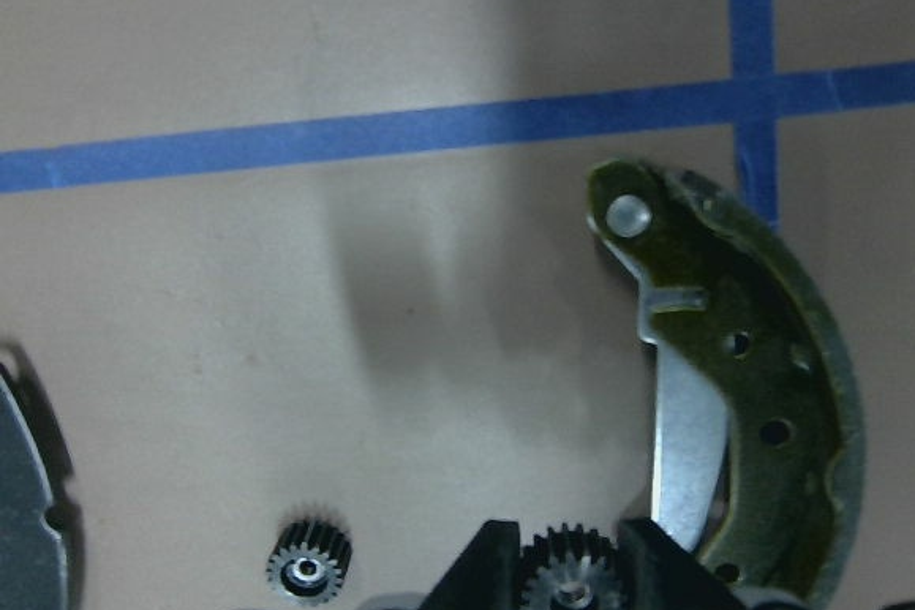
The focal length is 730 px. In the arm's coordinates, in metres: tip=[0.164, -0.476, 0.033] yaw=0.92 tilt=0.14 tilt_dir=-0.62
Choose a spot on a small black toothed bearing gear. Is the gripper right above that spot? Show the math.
Small black toothed bearing gear: at (307, 566)
Going straight down, the gripper lands at: (566, 554)
Error right in the image ≈ -0.070 m
Error up in the image ≈ -0.030 m
Image right, in the arm's axes = (cos(yaw), sin(yaw)) = (cos(0.92), sin(0.92)) = (0.606, 0.796)
Image up, in the arm's axes = (-sin(yaw), cos(yaw)) = (-0.796, 0.606)
Move = error right × image right + error up × image up = -0.070 × (0.606, 0.796) + (-0.030) × (-0.796, 0.606) = (-0.019, -0.074) m
Goal = tip + move = (0.164, -0.476) + (-0.019, -0.074) = (0.145, -0.550) m
Distance to move = √((-0.019)² + (-0.074)²) = 0.076 m
Lined up (within 0.02 m)? 0.076 ≥ 0.02, so no
